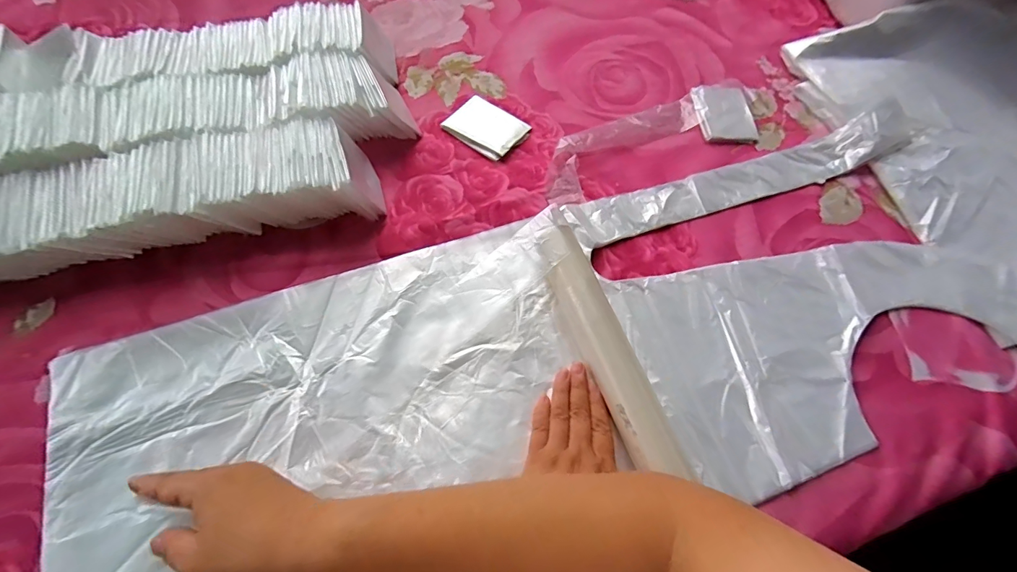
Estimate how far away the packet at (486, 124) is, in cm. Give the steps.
Opposite edges: (457, 109), (515, 146)
Real size ≈ 8.1 cm
Size in pixels = √((515 − 457)² + (146 − 109)²) = 69 px
Focal length ≈ 440 px
Depth = focal length × real size / size in pixels = 440 × 8.1 / 69 = 51.7 cm
